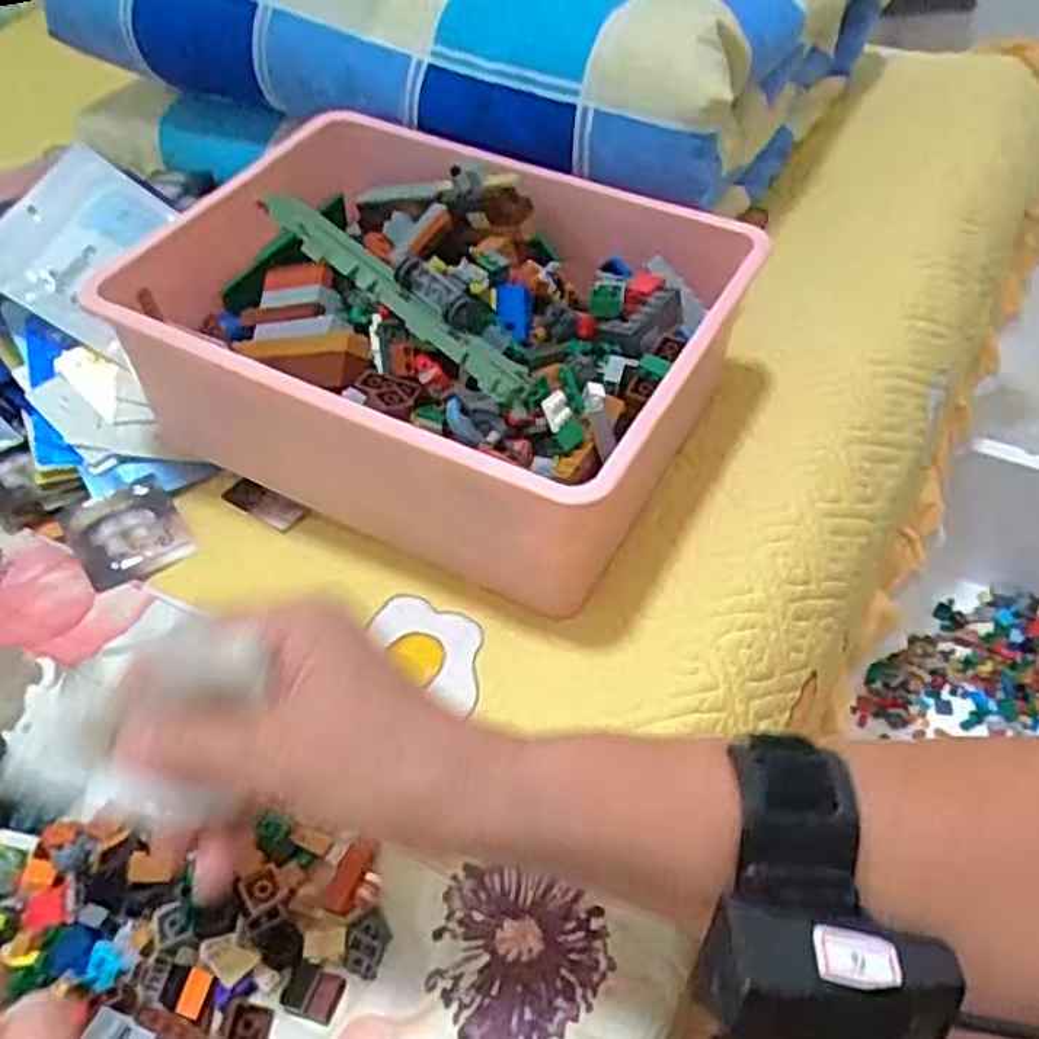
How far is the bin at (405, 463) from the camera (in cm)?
54.7
